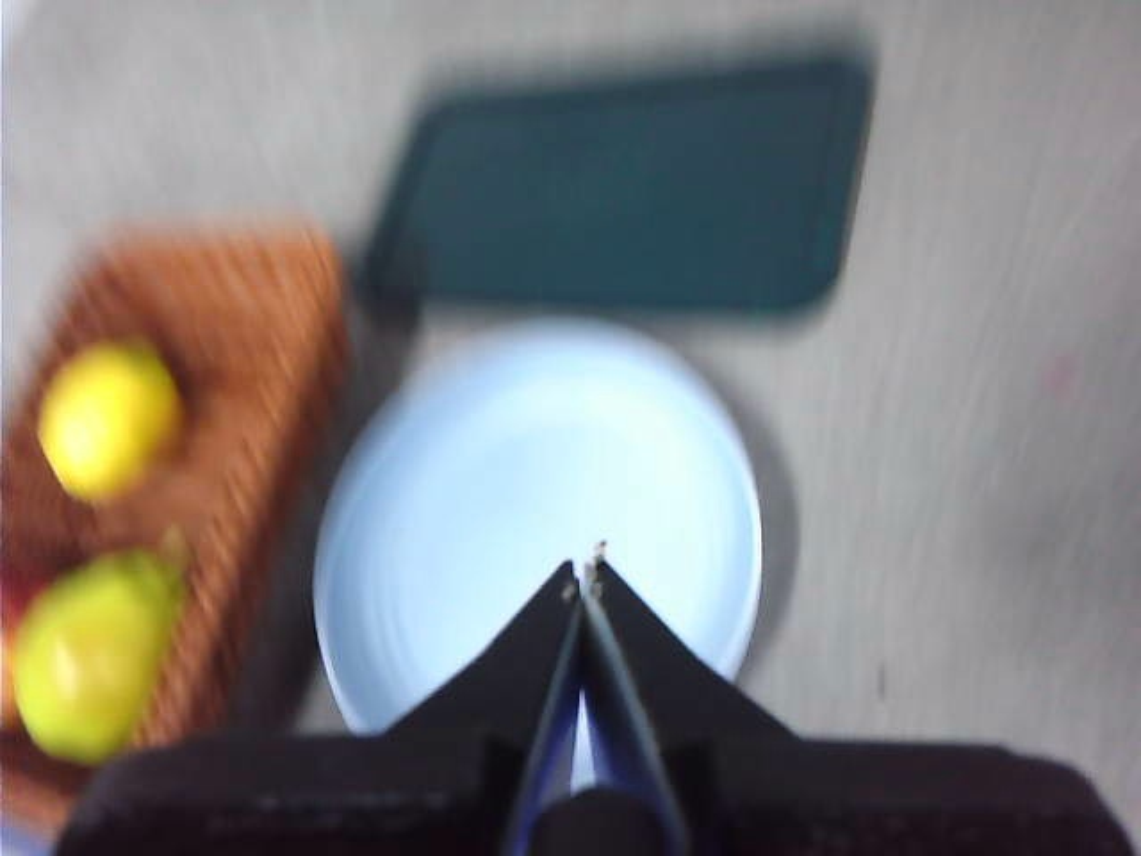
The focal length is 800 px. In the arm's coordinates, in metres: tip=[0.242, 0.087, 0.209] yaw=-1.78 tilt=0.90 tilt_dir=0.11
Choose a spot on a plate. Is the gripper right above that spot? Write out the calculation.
Plate: pixel (533, 480)
Where the gripper would land: (787, 743)
Offset right in the picture ≈ -0.105 m
Offset up in the picture ≈ 0.118 m
Picture right, in the arm's axes = (cos(yaw), sin(yaw)) = (cos(-1.78), sin(-1.78)) = (-0.208, -0.978)
Picture up, in the arm's axes = (-sin(yaw), cos(yaw)) = (0.978, -0.208)
Move = offset right × picture right + offset up × picture up = -0.105 × (-0.208, -0.978) + 0.118 × (0.978, -0.208) = (0.137, 0.078) m
Goal = tip + move = (0.242, 0.087) + (0.137, 0.078) = (0.379, 0.165) m
Distance to move = √(0.137² + 0.078²) = 0.158 m
Lined up (within 0.02 m)? 0.158 ≥ 0.02, so no
